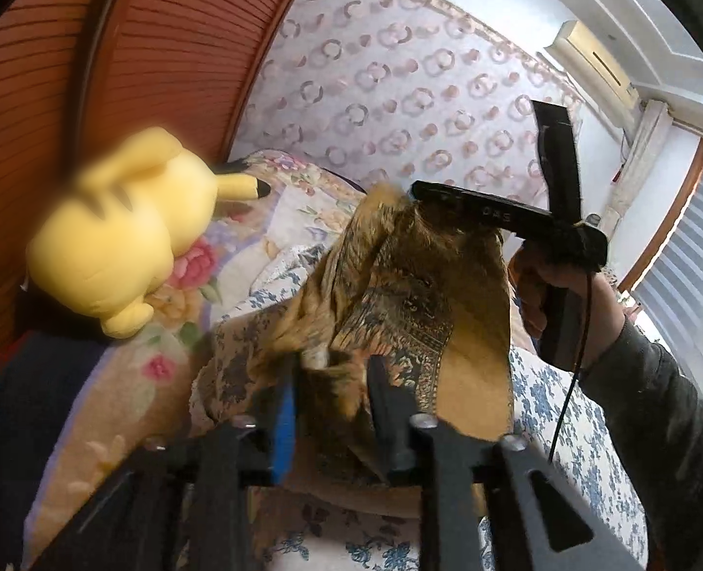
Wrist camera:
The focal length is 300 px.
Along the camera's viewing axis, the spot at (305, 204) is 1.006 metres out.
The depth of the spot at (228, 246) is 0.560 metres.
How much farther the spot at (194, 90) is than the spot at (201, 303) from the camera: 0.083 metres.
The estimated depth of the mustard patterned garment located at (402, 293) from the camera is 0.216 metres.
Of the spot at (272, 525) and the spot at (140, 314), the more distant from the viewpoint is the spot at (140, 314).
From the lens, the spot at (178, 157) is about 0.429 metres away.
